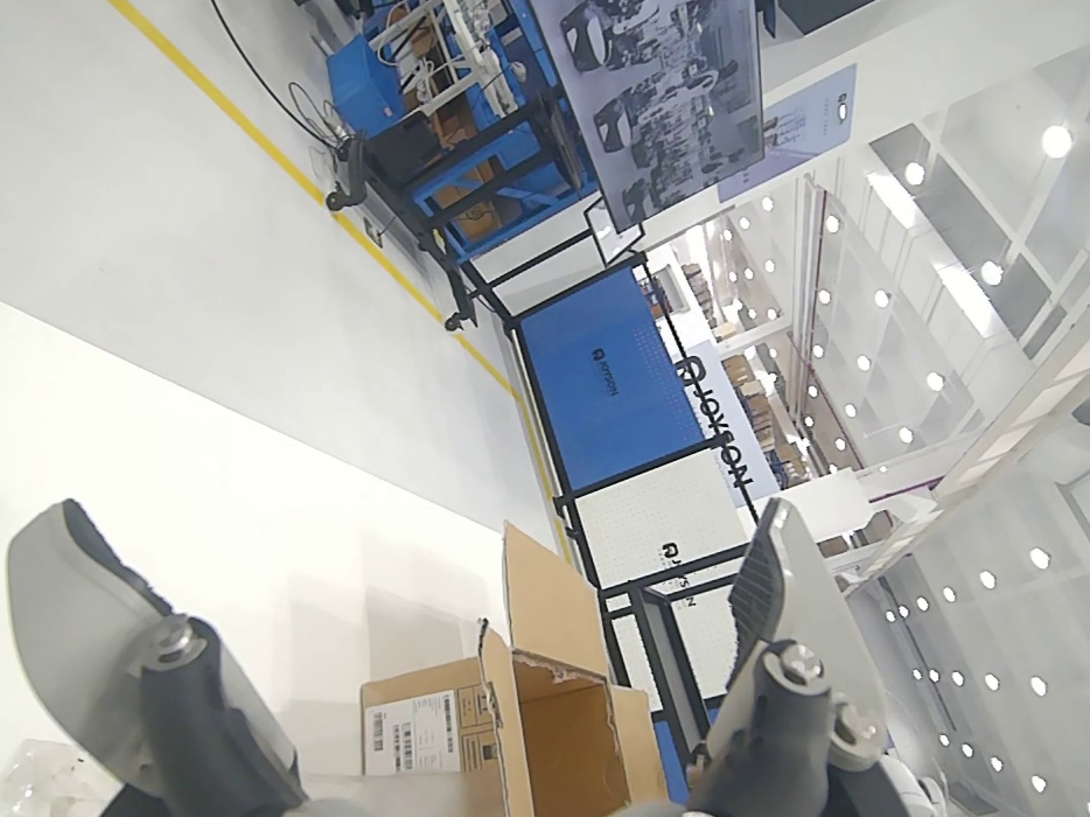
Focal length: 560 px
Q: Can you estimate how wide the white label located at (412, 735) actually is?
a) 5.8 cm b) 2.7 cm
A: a
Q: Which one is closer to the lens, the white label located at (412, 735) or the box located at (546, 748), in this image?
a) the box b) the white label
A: b
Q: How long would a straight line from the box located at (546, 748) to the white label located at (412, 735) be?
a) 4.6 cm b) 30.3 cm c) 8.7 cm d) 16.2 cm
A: b
